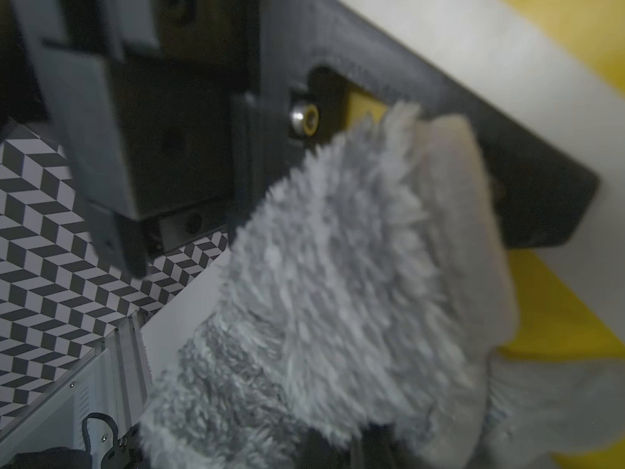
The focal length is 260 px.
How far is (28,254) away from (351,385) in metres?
0.52

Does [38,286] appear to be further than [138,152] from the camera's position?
Yes

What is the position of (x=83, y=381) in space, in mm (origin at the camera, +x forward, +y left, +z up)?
(460, 397, -238)

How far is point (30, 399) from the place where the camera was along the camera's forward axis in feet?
1.54

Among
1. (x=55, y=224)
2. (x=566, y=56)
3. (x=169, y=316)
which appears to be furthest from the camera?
(x=169, y=316)

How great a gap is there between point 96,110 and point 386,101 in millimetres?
64

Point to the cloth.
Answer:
[340,285]

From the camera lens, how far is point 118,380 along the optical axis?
43.3 cm

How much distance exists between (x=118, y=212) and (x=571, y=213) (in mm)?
110

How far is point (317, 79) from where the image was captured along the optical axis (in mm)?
67

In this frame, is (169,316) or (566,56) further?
(169,316)

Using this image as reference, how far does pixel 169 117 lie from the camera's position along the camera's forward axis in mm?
64

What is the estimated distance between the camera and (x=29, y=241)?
37.8 centimetres

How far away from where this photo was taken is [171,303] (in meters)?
0.49

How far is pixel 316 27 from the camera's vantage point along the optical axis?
0.202ft

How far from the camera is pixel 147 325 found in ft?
1.58

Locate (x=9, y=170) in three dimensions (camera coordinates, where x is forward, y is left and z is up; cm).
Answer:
(33.7, 37.3, 7.3)

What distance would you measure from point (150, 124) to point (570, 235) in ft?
0.33
